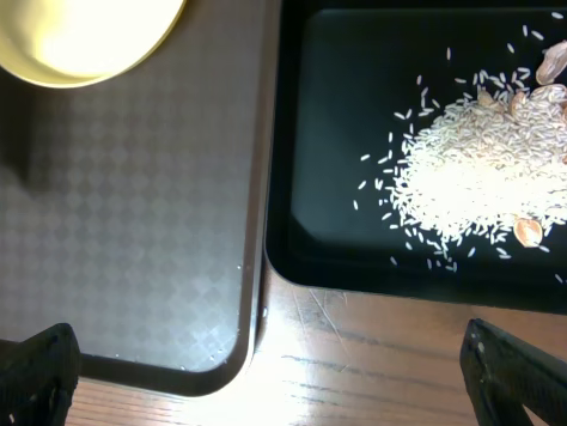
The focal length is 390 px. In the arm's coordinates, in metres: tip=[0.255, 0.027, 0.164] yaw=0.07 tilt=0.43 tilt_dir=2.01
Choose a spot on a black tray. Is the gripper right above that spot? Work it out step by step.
Black tray: at (359, 46)
Where the gripper would land: (304, 257)
Offset right in the picture ≈ 0.034 m
Offset up in the picture ≈ 0.140 m
Picture right, in the arm's axes = (cos(yaw), sin(yaw)) = (cos(0.07), sin(0.07)) = (0.998, 0.070)
Picture up, in the arm's axes = (-sin(yaw), cos(yaw)) = (-0.070, 0.998)
Move = offset right × picture right + offset up × picture up = 0.034 × (0.998, 0.070) + 0.140 × (-0.070, 0.998) = (0.024, 0.142) m
Goal = tip + move = (0.255, 0.027) + (0.024, 0.142) = (0.279, 0.169) m
Length of the move = √(0.024² + 0.142²) = 0.144 m
Lined up (within 0.02 m)? 0.144 ≥ 0.02, so no
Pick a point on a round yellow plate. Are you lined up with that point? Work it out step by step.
Round yellow plate: at (65, 42)
Where the gripper would land: (304, 257)
Offset right in the picture ≈ -0.178 m
Offset up in the picture ≈ 0.155 m
Picture right, in the arm's axes = (cos(yaw), sin(yaw)) = (cos(0.07), sin(0.07)) = (0.998, 0.070)
Picture up, in the arm's axes = (-sin(yaw), cos(yaw)) = (-0.070, 0.998)
Move = offset right × picture right + offset up × picture up = -0.178 × (0.998, 0.070) + 0.155 × (-0.070, 0.998) = (-0.188, 0.142) m
Goal = tip + move = (0.255, 0.027) + (-0.188, 0.142) = (0.067, 0.169) m
Length of the move = √((-0.188)² + 0.142²) = 0.236 m
Lined up (within 0.02 m)? 0.236 ≥ 0.02, so no
